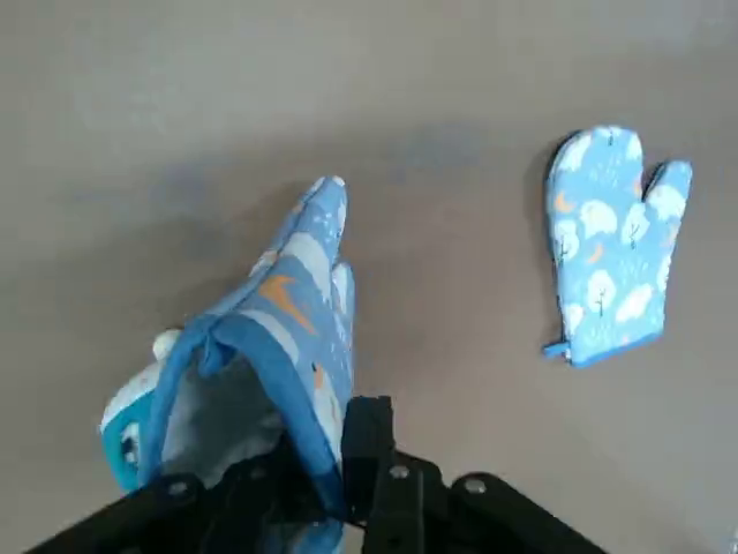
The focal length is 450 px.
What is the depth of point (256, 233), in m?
0.385
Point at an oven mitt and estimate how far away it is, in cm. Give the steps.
Position in the image: (614, 227)
Opposite edges: (584, 366), (628, 130)
Size in the image = √((628 - 584)² + (366 - 130)²) = 240 px
Real size ≈ 25.9 cm
Distance = focal length · real size / size in the image = 450 · 25.9 / 240 = 48.6 cm
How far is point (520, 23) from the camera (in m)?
0.383
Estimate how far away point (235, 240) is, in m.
0.382
